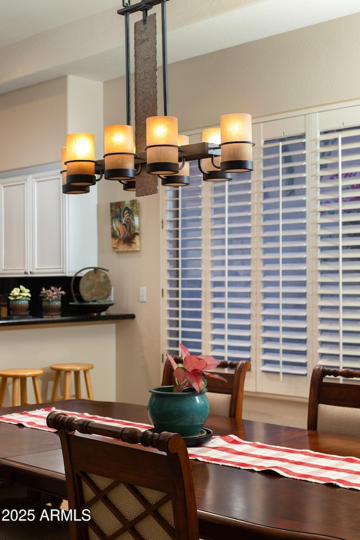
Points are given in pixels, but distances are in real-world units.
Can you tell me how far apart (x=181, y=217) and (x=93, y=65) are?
4.41ft

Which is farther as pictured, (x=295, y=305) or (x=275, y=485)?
(x=295, y=305)

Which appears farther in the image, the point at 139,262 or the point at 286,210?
the point at 139,262

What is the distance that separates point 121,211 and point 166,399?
121 inches

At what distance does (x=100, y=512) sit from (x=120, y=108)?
4.07 metres

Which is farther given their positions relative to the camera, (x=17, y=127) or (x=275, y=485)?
(x=17, y=127)

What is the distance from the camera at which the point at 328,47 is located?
12.4 ft

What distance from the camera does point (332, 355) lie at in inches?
146

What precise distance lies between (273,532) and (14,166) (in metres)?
4.62

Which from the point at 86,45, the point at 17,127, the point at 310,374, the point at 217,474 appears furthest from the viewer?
the point at 17,127

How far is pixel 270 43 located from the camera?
4066 mm

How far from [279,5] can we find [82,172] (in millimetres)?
1690

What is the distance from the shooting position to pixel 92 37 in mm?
4445

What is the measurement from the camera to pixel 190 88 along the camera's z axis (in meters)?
4.54

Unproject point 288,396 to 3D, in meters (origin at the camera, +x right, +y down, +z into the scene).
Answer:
(0.68, 0.79, 3.92)

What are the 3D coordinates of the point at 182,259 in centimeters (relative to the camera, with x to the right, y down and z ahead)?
(2, -8, 456)

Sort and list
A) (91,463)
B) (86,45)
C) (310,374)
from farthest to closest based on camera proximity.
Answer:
(86,45), (310,374), (91,463)

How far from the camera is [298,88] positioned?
393cm

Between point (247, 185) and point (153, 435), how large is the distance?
10.1 ft

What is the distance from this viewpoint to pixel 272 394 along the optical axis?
399 centimetres

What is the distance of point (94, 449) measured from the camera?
1437 millimetres

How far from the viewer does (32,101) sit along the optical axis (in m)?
5.31

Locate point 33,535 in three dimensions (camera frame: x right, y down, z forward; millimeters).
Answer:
(-472, 854, 2014)
